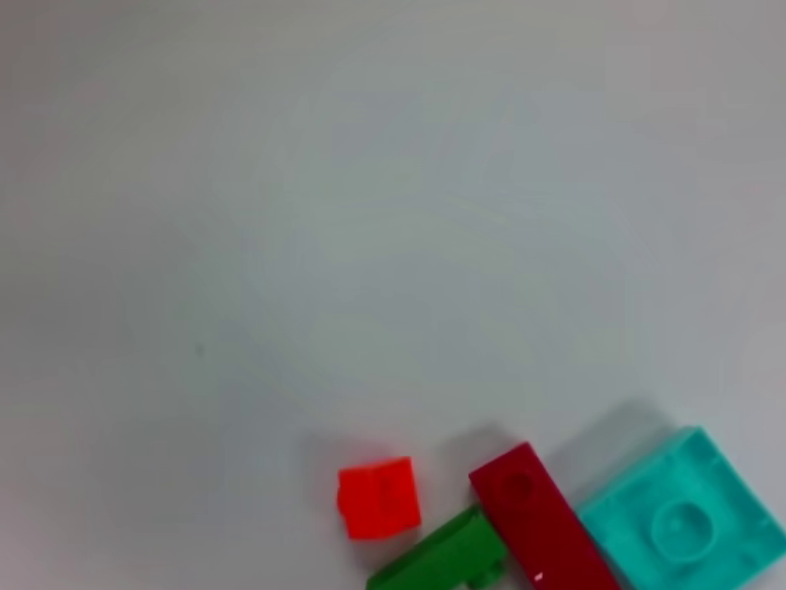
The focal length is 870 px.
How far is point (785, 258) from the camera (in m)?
0.192
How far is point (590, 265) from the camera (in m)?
0.196
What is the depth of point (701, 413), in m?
0.193
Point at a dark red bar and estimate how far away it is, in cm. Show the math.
Location: (554, 549)
Edges: (527, 576), (589, 537)
Size in pixels = sqrt((589 - 527)^2 + (576 - 537)^2) = 73 px
True size: about 1.6 cm
Distance = focal length * true size / size in pixels = 870 * 1.6 / 73 = 19.1 cm
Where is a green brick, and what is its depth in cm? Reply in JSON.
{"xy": [466, 552], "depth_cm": 18.3}
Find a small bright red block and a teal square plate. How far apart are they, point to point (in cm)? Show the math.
Small bright red block: pixel (378, 495), depth: about 18.7 cm
Teal square plate: pixel (684, 530), depth: about 18.3 cm
Difference in the image plane: about 6.4 cm
Depth difference = 18.7 - 18.3 = 0.4 cm
Straight-line distance = sqrt(difference in the image plane^2 + depth difference^2) = sqrt(6.4^2 + 0.4^2) = 6.4 cm
